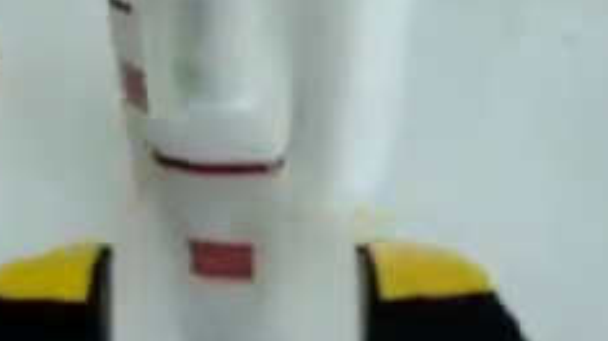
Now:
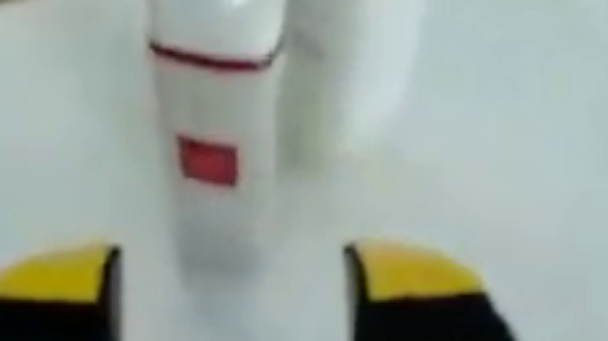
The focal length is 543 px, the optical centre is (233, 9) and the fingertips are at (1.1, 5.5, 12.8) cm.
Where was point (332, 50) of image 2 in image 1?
[321, 115]
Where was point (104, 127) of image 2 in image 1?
[69, 203]
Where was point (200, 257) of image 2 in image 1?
out of view
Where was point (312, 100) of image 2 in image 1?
[307, 164]
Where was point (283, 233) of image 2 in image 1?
[287, 287]
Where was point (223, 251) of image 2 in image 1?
[240, 339]
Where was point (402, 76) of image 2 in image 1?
[389, 129]
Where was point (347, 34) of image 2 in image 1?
[336, 99]
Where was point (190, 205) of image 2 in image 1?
[201, 298]
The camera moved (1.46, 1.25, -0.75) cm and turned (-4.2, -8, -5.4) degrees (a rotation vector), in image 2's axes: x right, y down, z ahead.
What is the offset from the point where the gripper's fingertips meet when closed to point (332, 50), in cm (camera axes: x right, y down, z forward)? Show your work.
Same point in image 1: (321, 115)
Lens distortion: small
With the camera's turn undone = (321, 115) rotated by (4.2, 8, 5.4) degrees = (391, 88)
Disparity in x = 391 - 332 = 59 px
Pixels from centre = 391 - 233 = 158 px
Depth = (focal length * move right - pixels from centre * move ahead) / disparity = (543 * 1.46 - 158 * (-0.75)) / 59 = (792.78 - (-118.5)) / 59 = 911.28 / 59 = 15.4 cm
Right of the camera = (x - centre x) * depth / focal length = (332 - 233) * 15.4 / 543 = 2.8 cm
Down from the camera = (y - centre y) * depth / focal length = (50 - 9) * 15.4 / 543 = 1.2 cm
Offset = (right, down, depth) - fingertips = (2.8, 1.2, 15.4) - (1.1, 5.5, 12.8) = (1.7, -4.3, 2.6) cm
Between the fingers? no
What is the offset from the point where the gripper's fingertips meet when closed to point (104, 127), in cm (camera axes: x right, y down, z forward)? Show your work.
Same point in image 1: (69, 203)
Lens distortion: too large to triangulate
Depth: about 21.3 cm
Right of the camera: about -5.2 cm
Down from the camera: about 4.8 cm
Offset = (right, down, depth) - fingertips = (-5.2, 4.8, 21.3) - (1.1, 5.5, 12.8) = (-6.3, -0.7, 8.5) cm
Between the fingers? no
